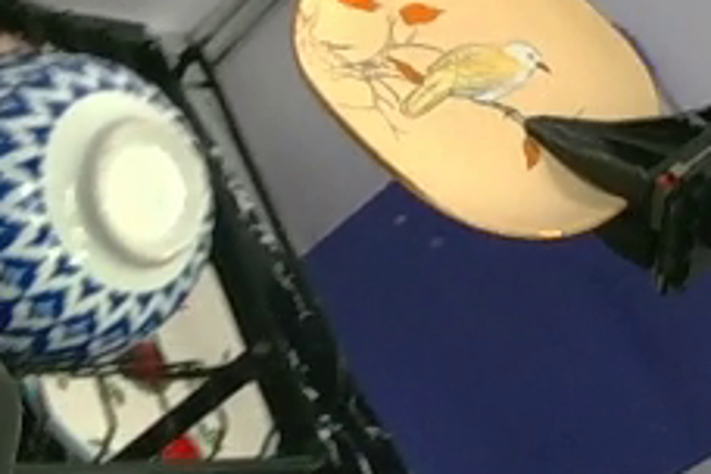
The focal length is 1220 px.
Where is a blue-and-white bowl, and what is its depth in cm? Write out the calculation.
Pixel: (57, 191)
Edges: (57, 54), (57, 363)
Size in pixels = 363 - 54 = 309 px
Real size ~ 10.5 cm
Depth = focal length * real size / size in pixels = 1220 * 10.5 / 309 = 41.5 cm
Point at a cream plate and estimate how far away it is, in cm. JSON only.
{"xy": [438, 42], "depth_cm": 64.7}
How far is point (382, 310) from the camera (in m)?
0.909
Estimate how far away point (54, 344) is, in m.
0.409
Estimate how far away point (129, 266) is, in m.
0.403
